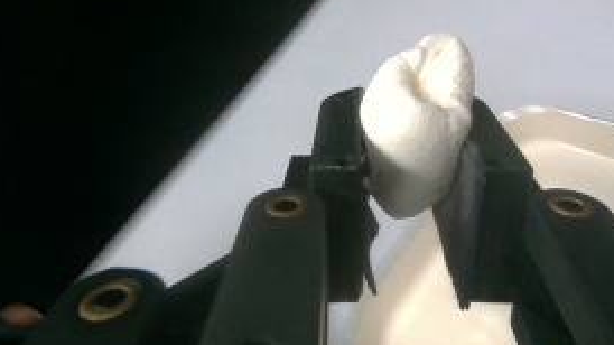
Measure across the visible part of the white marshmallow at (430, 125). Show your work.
Actual span ≈ 2.0 cm
Edge pixels: (361, 125), (469, 125)
Span in the image = 469 - 361 = 108 px
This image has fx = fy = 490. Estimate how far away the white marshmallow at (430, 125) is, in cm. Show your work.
Depth = focal length * actual span / span in the image = 490 * 2.0 / 108 = 9.1 cm
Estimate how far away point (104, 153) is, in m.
0.84
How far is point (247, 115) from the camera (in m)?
0.45
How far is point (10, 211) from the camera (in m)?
0.83
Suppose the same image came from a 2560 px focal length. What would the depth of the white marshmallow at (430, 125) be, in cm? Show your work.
Depth = focal length * actual span / span in the image = 2560 * 2.0 / 108 = 47.4 cm
